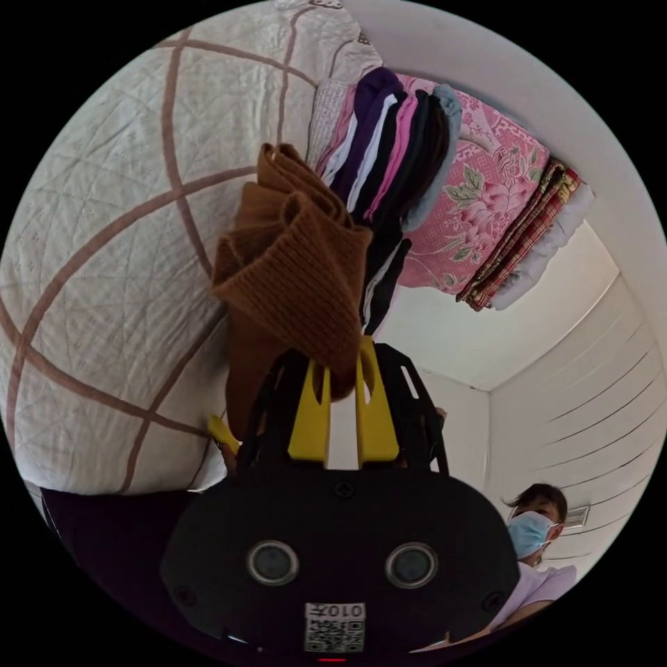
In the depth comparison of the point at (463, 223) and the point at (487, 476), the closer one is the point at (463, 223).
Comparing how far the point at (380, 437) and the point at (171, 347) are from the camera, the nearer is the point at (380, 437).
The camera is separated from the point at (464, 381) by 265.5 centimetres.
Looking at the point at (185, 337) and the point at (448, 290), the one further back is the point at (448, 290).
In the real scene, the point at (463, 223) and the point at (380, 437) are separated by 94.9 centimetres, point to point.
The real-world distance between the point at (448, 290) and the point at (464, 381) is approximately 236.9 centimetres.
